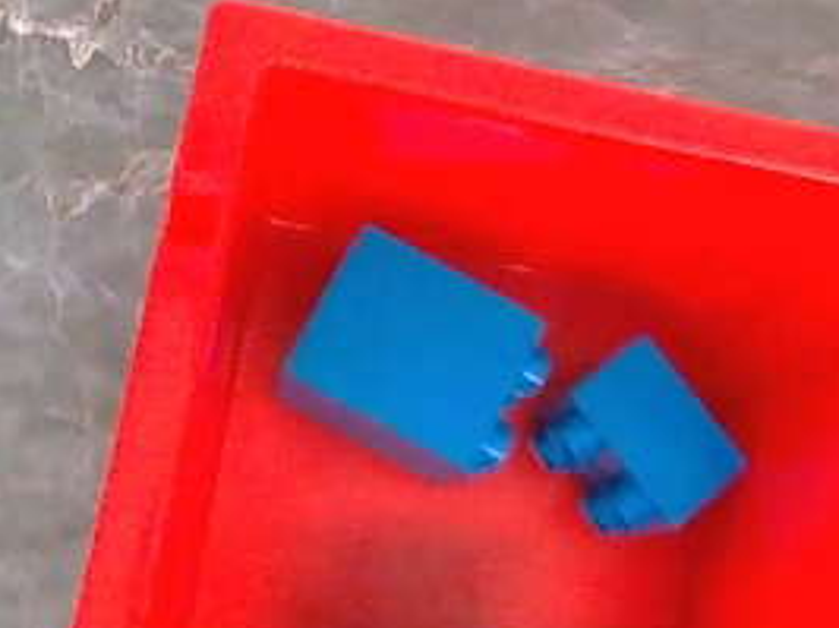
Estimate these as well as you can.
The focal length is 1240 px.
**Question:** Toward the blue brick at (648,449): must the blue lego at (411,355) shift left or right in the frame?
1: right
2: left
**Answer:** 1

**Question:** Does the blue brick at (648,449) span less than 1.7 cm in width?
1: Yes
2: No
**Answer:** 2

